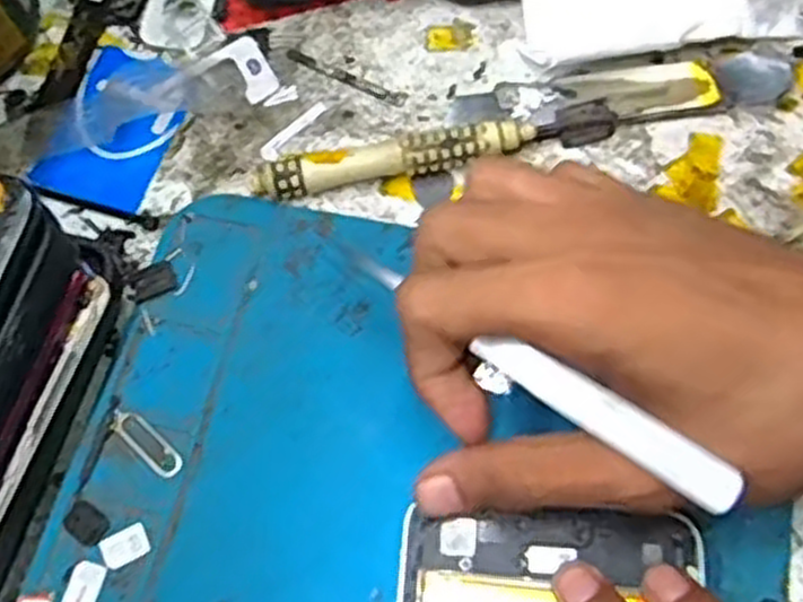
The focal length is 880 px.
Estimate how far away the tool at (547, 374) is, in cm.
23.9
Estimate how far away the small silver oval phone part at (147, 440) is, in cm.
26.0
